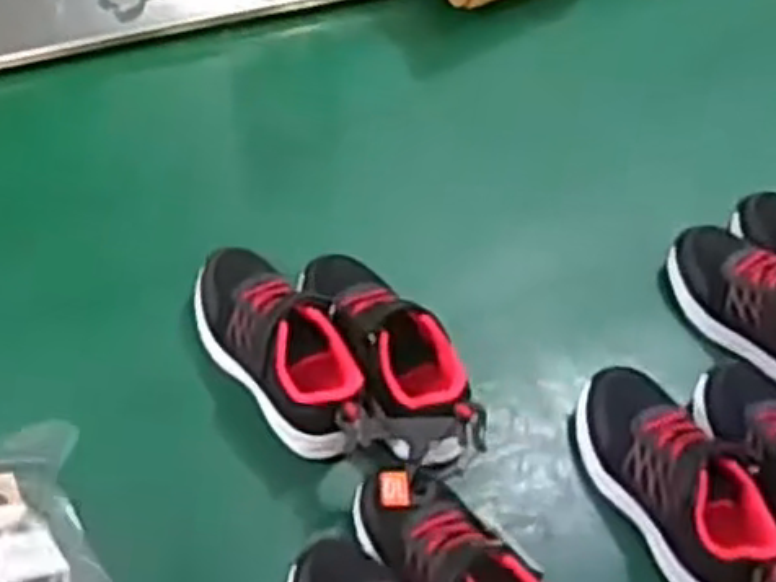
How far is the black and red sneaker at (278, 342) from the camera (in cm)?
81.5
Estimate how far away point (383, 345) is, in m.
0.79
